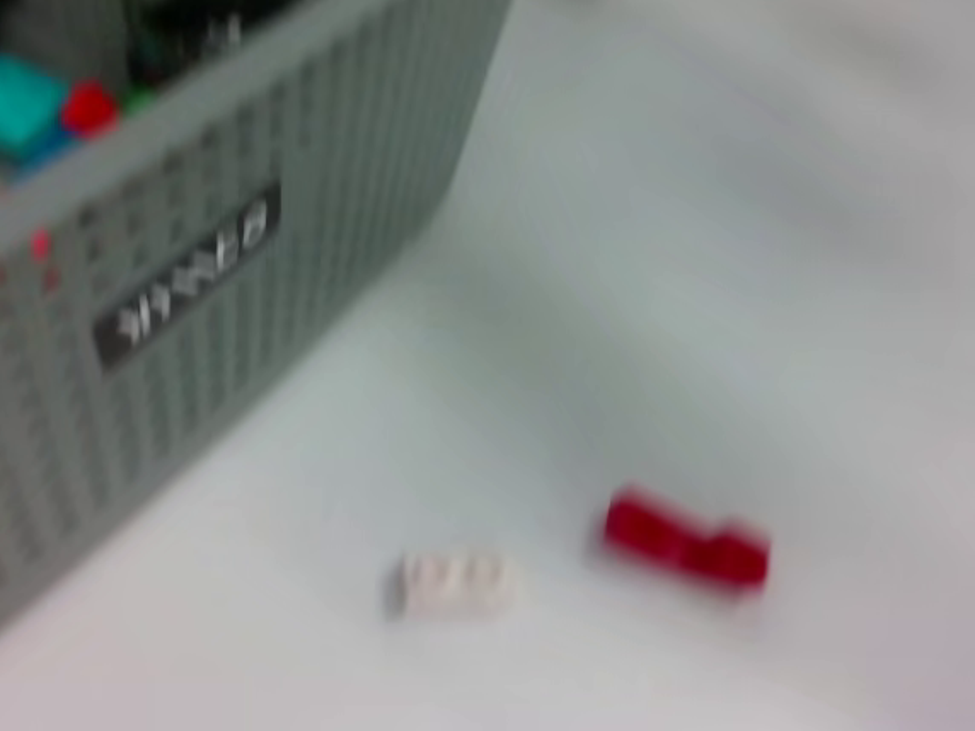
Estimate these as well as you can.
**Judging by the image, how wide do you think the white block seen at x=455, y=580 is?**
approx. 1.8cm

